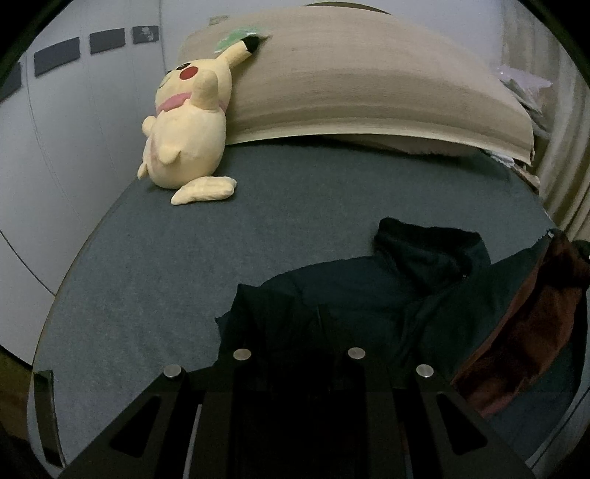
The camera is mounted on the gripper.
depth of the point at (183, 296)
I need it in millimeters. 238 mm
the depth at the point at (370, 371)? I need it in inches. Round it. 3 in
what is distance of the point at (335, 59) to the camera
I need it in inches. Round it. 14 in
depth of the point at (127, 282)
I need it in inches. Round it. 10 in
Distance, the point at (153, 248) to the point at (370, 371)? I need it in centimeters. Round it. 32 cm
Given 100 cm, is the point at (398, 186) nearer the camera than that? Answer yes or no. yes
